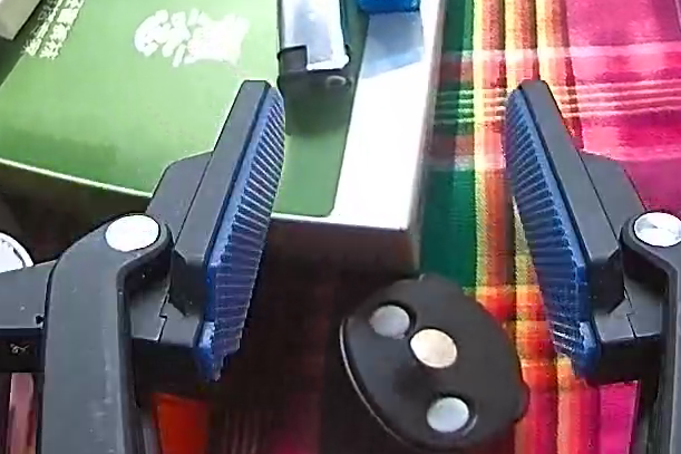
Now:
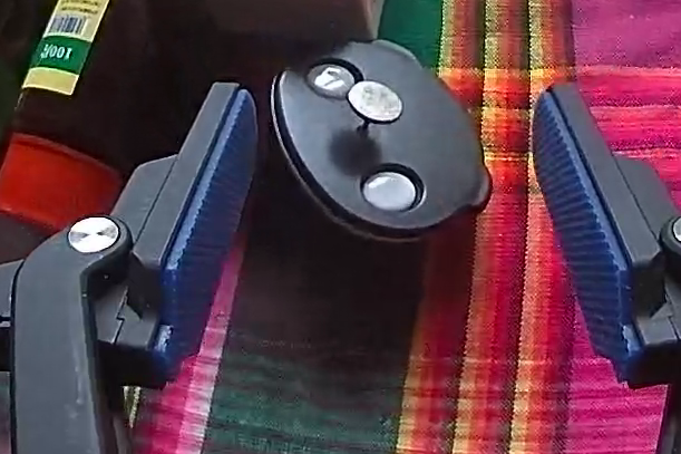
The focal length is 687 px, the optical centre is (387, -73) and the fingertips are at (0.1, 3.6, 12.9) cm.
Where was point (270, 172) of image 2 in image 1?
[341, 402]
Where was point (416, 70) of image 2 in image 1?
[459, 298]
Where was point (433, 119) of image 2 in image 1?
[480, 351]
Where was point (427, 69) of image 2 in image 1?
[466, 292]
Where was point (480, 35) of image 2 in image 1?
[511, 254]
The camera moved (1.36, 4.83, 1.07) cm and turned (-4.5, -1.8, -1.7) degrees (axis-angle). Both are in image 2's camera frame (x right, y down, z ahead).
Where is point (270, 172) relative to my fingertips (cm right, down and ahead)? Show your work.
In image 1: (341, 402)
Lens distortion: too large to triangulate
Depth ≈ 14.0 cm
Right of the camera ≈ -2.5 cm
Down from the camera ≈ 5.3 cm
Offset = (right, down, depth) − fingertips = (-2.5, 5.3, 14.0) − (0.1, 3.6, 12.9) = (-2.6, 1.7, 1.1) cm
Between the fingers? no
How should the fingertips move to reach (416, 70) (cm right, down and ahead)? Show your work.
In image 1: (459, 298)
Lens distortion: too large to triangulate
Depth ≈ 14.1 cm
Right of the camera = (x − centre x) × depth ÷ focal length = (416 − 387) × 14.1 ÷ 687 = 0.6 cm
Down from the camera = (y − centre y) × depth ÷ focal length = (70 − (-73)) × 14.1 ÷ 687 = 2.9 cm
Offset = (right, down, depth) − fingertips = (0.6, 2.9, 14.1) − (0.1, 3.6, 12.9) = (0.5, -0.7, 1.2) cm
Between the fingers? maybe
